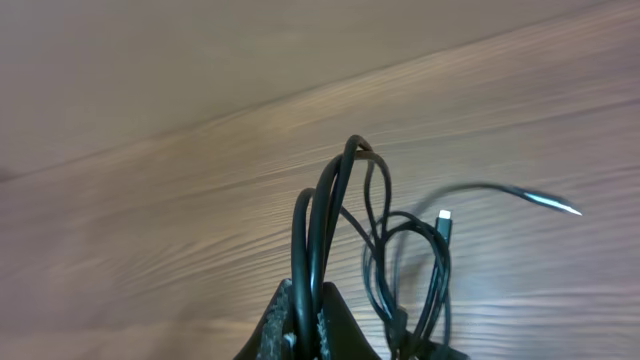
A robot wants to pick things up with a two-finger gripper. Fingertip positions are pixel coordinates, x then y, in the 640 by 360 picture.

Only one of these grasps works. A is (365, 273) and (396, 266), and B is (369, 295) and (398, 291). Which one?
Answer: A

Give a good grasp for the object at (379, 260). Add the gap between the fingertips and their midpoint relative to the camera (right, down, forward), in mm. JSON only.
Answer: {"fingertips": [[366, 272], [394, 268]], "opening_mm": 34, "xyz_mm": [77, 111, 393]}

